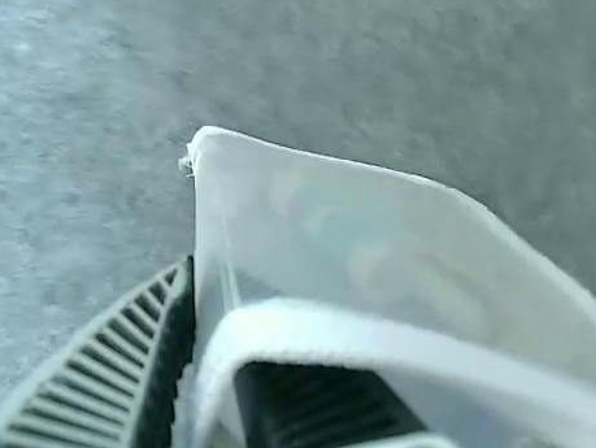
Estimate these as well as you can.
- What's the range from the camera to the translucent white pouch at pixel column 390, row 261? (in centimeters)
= 25.5
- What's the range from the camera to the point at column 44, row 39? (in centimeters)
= 27.2
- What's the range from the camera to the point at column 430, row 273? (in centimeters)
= 25.8
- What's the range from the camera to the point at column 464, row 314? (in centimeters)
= 25.3
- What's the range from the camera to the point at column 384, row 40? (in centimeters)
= 29.5
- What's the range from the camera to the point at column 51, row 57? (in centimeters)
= 27.1
